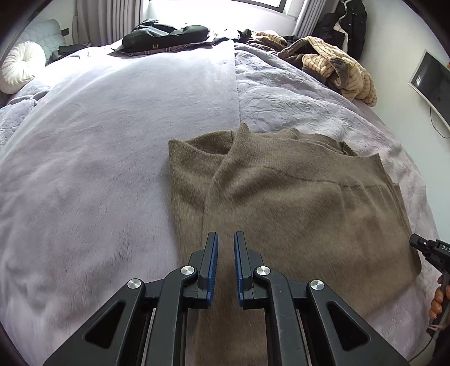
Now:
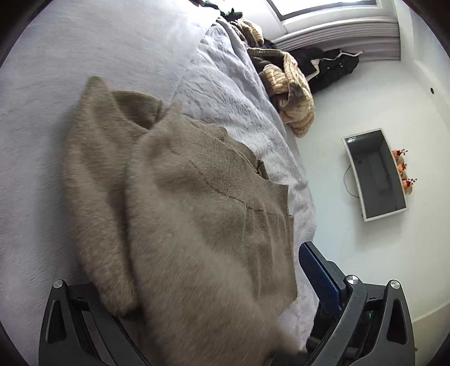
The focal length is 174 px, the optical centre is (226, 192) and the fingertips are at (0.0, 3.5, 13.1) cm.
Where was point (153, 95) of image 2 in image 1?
[224, 130]
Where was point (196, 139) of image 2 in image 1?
[270, 146]
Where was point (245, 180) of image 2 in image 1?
[331, 163]
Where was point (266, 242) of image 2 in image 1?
[371, 215]
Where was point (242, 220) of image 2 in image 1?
[338, 198]
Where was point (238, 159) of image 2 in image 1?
[316, 148]
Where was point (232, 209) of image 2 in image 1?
[322, 190]
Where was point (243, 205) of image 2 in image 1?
[334, 184]
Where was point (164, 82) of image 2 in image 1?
[227, 117]
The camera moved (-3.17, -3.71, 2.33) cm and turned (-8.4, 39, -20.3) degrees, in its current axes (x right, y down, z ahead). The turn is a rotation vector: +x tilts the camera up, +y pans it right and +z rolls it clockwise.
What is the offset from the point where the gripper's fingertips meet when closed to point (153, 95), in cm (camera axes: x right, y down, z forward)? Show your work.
In image 1: (224, 130)
Lens distortion: too large to triangulate
Estimated depth ≈ 16.1 cm
Right of the camera ≈ -8.2 cm
Down from the camera ≈ -10.8 cm
From the fingertips = (right, down, depth) − fingertips = (-8.2, -10.8, 16.1) − (0.0, 3.5, 13.1) = (-8.2, -14.3, 3.0) cm
Between the fingers? no
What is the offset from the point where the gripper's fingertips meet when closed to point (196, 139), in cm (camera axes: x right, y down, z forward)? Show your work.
In image 1: (270, 146)
Lens distortion: too large to triangulate
Estimated depth ≈ 19.1 cm
Right of the camera ≈ -3.4 cm
Down from the camera ≈ -6.1 cm
From the fingertips = (right, down, depth) − fingertips = (-3.4, -6.1, 19.1) − (0.0, 3.5, 13.1) = (-3.4, -9.6, 6.0) cm
Between the fingers? no
